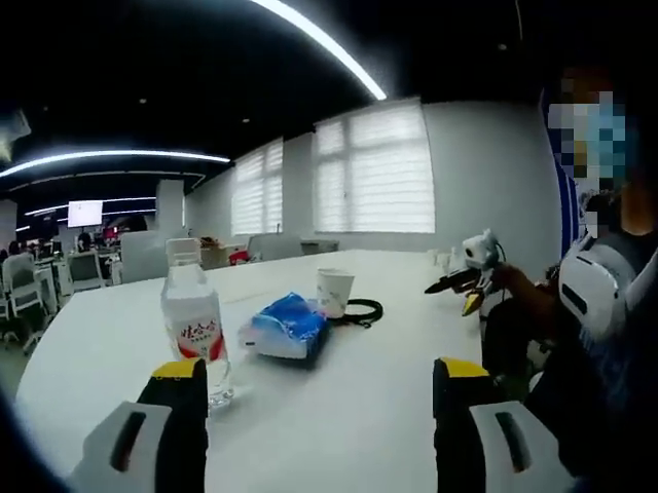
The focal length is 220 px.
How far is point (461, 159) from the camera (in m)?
1.911
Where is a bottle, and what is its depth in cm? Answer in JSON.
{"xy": [190, 302], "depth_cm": 15.5}
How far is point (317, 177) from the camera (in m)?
3.074
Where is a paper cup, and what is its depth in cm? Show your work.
Pixel: (334, 282)
Endpoints: (316, 292), (348, 294)
Apparent size = √((348 − 316)² + (294 − 292)²) = 32 px
True size ≈ 5.9 cm
Depth = focal length × true size ÷ apparent size = 220 × 5.9 ÷ 32 = 40.6 cm
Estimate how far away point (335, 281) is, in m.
0.388
